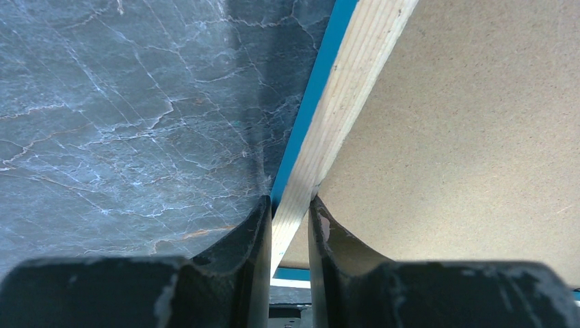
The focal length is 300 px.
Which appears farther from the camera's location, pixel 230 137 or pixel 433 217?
pixel 433 217

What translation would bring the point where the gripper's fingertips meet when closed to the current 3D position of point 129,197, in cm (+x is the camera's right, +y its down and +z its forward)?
(-8.9, -0.1, 1.2)

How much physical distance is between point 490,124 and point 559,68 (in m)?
0.03

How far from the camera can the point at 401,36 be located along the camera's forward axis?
0.09 meters

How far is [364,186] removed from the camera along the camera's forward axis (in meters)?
0.15

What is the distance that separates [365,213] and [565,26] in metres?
0.12

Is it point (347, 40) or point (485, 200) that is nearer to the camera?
point (347, 40)

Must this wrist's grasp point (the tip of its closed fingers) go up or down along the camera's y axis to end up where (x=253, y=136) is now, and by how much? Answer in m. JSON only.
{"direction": "up", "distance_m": 0.031}

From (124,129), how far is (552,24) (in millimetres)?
161

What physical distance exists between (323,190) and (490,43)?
95mm

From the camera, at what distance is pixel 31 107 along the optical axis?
115 millimetres

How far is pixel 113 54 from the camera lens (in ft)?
0.33

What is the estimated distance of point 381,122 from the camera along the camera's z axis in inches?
4.78

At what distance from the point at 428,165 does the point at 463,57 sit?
0.06 meters

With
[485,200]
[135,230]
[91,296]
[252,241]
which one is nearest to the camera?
[91,296]

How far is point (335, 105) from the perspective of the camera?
10.6cm

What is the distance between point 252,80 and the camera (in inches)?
4.25

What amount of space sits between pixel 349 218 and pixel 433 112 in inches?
3.30

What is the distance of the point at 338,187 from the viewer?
155mm

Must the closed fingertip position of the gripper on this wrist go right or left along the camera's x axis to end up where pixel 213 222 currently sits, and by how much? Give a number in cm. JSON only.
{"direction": "left", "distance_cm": 4.8}

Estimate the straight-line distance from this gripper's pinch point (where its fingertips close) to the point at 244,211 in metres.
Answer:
0.04

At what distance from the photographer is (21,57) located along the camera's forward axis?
0.326 ft

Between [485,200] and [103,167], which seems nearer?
[103,167]

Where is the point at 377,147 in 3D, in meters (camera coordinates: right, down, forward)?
(0.037, -0.008, 0.132)

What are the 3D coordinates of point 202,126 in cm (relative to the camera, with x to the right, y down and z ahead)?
(-3.9, -1.6, 12.4)

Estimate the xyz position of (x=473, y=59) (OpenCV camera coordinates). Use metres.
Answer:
(0.062, -0.037, 0.101)

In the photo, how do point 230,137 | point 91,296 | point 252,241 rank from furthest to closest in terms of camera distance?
point 230,137 → point 252,241 → point 91,296
